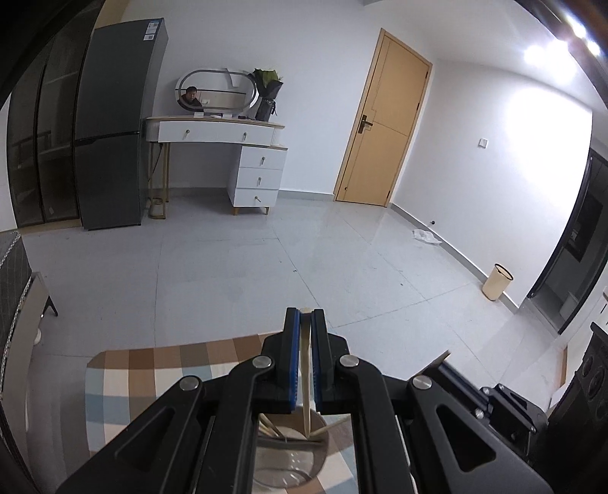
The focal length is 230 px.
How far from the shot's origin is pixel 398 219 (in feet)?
8.907

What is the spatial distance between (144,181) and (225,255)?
2.938 ft

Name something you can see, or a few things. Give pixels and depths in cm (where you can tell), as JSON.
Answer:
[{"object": "round holder", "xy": [288, 463]}, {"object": "checked cloth", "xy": [152, 380], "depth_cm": 35.2}]

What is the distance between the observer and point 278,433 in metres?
0.239

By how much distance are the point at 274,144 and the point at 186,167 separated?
0.823m

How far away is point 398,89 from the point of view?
1972 mm

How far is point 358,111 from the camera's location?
200.7 centimetres

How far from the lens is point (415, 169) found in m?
2.565

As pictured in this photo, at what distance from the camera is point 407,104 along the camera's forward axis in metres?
2.130

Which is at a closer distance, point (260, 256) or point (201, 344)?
point (201, 344)

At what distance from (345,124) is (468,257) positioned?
6.246ft

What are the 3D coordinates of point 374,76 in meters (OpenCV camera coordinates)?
(0.734, -1.884, 1.795)

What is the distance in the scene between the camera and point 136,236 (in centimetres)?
122.4

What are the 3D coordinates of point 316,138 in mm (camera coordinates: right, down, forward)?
(125, -1158, 2044)

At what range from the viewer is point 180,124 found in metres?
1.099

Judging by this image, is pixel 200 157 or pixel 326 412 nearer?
pixel 326 412

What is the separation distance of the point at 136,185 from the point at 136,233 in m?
0.313

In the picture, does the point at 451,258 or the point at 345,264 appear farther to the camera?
the point at 451,258
